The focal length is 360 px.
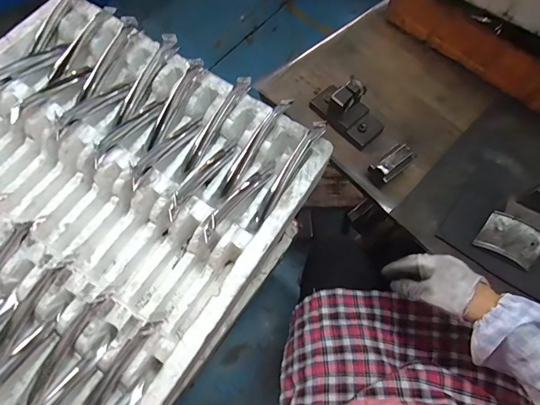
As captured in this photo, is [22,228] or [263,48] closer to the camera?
[22,228]

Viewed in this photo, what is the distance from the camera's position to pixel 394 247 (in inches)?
25.87

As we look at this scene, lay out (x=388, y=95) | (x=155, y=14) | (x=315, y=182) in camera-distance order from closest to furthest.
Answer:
(x=315, y=182), (x=388, y=95), (x=155, y=14)

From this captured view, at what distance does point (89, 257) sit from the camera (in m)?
0.492

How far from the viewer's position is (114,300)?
44.1 centimetres

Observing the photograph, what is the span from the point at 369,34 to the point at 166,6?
4.271ft

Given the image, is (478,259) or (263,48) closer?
(478,259)

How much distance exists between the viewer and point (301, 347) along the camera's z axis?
579 millimetres

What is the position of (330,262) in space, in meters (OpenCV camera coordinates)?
(0.116, 0.116, 0.700)

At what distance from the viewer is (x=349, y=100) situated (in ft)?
2.014

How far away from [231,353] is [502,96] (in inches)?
39.83

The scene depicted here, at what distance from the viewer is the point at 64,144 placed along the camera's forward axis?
511 mm

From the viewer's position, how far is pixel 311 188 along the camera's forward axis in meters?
0.521

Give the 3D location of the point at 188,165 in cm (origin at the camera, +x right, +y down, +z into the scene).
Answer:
(-12.5, -5.6, 54.7)

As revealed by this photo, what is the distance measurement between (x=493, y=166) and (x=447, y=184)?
0.099 meters

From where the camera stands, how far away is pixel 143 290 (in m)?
0.481

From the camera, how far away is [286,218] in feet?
1.584

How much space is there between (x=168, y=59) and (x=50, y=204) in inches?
11.12

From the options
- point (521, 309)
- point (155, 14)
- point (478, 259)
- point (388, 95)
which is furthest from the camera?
point (155, 14)

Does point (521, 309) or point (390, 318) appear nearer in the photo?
point (521, 309)

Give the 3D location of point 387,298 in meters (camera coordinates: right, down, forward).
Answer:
(0.200, 0.163, 0.622)

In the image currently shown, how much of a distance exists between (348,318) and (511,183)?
368 millimetres

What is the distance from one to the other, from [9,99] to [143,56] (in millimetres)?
212
